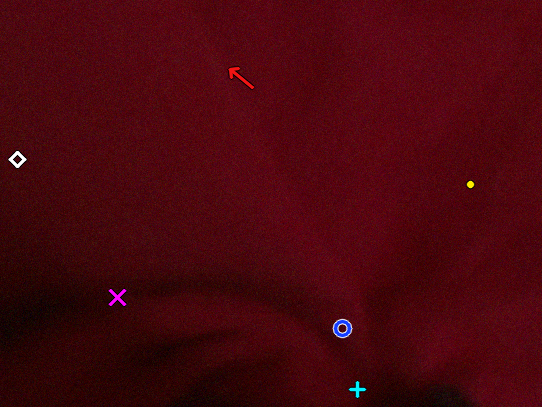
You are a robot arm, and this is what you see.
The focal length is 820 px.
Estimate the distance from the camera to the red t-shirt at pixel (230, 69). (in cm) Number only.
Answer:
13.0
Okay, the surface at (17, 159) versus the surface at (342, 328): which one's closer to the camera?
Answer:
surface at (17, 159)
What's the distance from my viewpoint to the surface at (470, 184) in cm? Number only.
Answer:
15.0
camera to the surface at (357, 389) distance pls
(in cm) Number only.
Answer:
13.7
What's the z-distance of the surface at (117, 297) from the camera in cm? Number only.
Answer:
11.7
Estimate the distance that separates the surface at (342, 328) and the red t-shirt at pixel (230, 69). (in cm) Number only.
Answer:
4.5
